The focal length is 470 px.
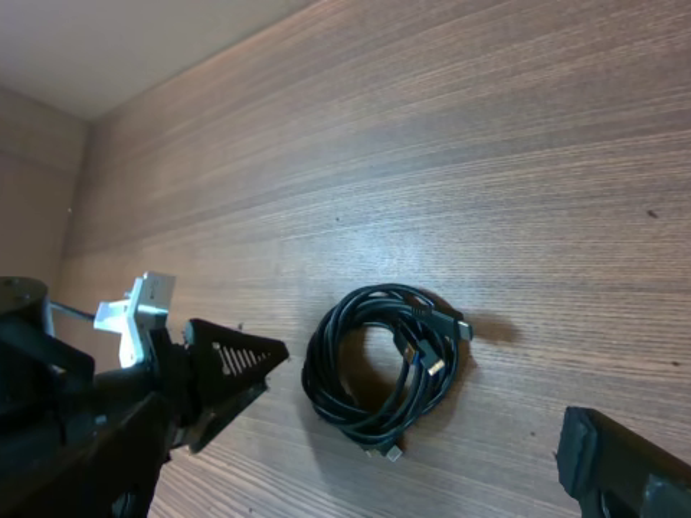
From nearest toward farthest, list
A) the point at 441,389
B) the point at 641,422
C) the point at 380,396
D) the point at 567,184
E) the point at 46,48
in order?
the point at 641,422, the point at 567,184, the point at 441,389, the point at 380,396, the point at 46,48

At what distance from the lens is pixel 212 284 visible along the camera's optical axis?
0.564 metres

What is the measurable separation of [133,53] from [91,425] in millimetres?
593

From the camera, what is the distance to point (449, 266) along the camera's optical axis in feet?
1.176

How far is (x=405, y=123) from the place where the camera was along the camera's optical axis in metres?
0.414

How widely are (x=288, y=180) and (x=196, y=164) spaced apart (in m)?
0.199

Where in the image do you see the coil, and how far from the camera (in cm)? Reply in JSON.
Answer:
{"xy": [330, 359], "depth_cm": 39.0}

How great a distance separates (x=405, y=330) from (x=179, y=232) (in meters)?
0.402

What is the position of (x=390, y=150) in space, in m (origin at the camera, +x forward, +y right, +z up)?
(0.420, 0.042, 0.098)

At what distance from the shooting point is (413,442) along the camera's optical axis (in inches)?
13.80

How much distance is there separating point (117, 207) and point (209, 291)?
329 millimetres

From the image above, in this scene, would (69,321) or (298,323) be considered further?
(69,321)

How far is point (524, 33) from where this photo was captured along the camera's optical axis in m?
0.352

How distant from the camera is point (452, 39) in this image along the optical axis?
0.396m

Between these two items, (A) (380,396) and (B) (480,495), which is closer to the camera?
(B) (480,495)

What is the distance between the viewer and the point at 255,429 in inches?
18.42

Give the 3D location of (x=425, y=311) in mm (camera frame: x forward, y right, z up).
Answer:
(340, 59, -38)

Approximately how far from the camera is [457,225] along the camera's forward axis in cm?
36.0
